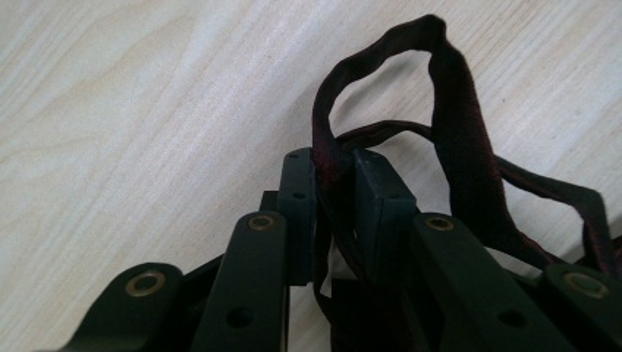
(1) Can you tell how far pixel (21,299) is from the camera? I need it in metres. Return JSON.
Solution: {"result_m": 0.120}
(2) In this picture, how far from the camera is pixel (367,137)? I need it in metres. Return JSON.
Solution: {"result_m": 0.106}
(3) How far is pixel (578,37) away from pixel (367,137)? I need it in metres. Return JSON.
Solution: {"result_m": 0.081}
(4) How far does the camera sit from pixel (578,37)? I need it in metres. Return JSON.
Solution: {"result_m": 0.109}
(5) distance pixel (27,279) and pixel (137,65)
I need it in metres. Return JSON.
Solution: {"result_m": 0.091}
(6) what depth is pixel (46,201) at
I need it in metres. Return JSON.
Solution: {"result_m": 0.120}
(7) Along the viewing direction, how far away is pixel (137,65)? I need it in metres. Return JSON.
Solution: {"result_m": 0.118}
(8) What's the distance to pixel (27,279) from the camera position? I need it in metres. Return JSON.
Solution: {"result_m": 0.120}
